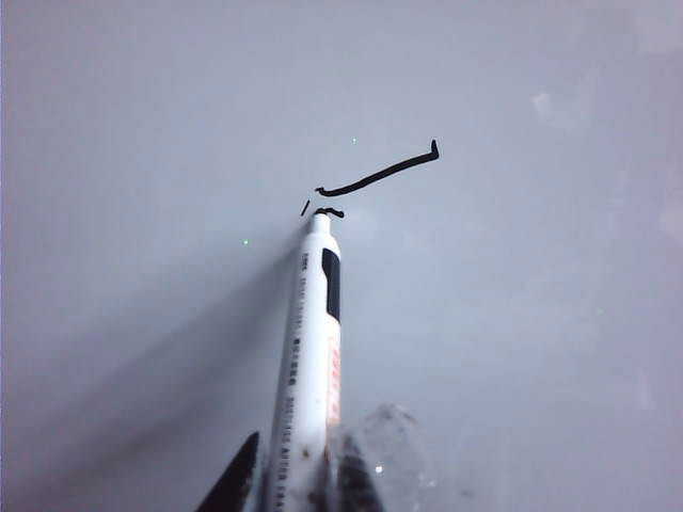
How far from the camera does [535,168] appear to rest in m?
0.161

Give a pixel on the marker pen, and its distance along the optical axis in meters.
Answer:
[310, 341], 0.119 meters

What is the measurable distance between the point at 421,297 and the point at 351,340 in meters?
0.033

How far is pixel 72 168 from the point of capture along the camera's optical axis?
8.32 inches

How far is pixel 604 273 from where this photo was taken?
6.41 inches

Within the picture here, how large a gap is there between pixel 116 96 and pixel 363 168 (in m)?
0.106

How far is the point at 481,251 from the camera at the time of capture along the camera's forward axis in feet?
0.562

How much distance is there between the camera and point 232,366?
20.9 centimetres

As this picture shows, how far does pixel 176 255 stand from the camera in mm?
205

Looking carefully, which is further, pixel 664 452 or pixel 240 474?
pixel 664 452

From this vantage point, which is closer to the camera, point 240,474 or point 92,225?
point 240,474

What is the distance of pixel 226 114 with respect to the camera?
7.33 inches

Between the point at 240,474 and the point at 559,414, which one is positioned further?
the point at 559,414

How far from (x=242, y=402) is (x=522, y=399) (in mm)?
115

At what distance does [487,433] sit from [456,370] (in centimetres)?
2.7

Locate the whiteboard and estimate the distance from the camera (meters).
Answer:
[128, 128], 0.199 meters

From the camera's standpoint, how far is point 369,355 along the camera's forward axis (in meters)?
0.191

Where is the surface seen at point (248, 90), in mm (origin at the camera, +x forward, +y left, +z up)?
(182, 37, 61)

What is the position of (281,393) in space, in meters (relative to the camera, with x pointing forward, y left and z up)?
(0.110, 0.015, -0.031)
